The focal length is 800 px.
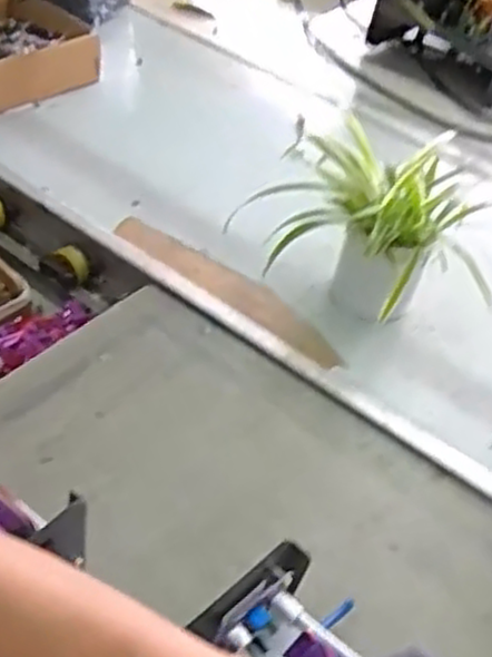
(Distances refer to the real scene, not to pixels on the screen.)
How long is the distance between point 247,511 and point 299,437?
10.3cm

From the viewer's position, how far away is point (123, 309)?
33.90 inches

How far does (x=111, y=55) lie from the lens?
1.367m

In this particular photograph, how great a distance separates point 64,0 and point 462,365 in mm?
958

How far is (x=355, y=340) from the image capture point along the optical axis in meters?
0.882

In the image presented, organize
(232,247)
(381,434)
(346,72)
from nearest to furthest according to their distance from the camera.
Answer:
(381,434), (232,247), (346,72)

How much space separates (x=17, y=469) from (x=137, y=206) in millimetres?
427

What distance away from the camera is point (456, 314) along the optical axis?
36.45 inches

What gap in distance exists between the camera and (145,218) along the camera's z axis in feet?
3.303

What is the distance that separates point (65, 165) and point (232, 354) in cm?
42.8

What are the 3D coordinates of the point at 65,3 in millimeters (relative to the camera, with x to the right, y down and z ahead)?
(-311, -549, 1395)

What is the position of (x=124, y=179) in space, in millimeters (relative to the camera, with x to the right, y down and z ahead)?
(-160, -191, 1053)

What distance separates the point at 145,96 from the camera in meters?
1.345

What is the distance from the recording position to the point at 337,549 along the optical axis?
0.689 metres

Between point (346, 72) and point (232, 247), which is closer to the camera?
point (232, 247)

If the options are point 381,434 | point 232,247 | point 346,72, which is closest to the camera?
point 381,434

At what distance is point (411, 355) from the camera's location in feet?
2.856

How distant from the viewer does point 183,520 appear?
692 mm

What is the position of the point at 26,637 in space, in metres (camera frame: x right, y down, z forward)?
(-0.090, 0.126, 0.313)

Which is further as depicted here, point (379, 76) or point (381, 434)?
point (379, 76)

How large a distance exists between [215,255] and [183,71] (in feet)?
1.761

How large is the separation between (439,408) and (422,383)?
1.36 inches
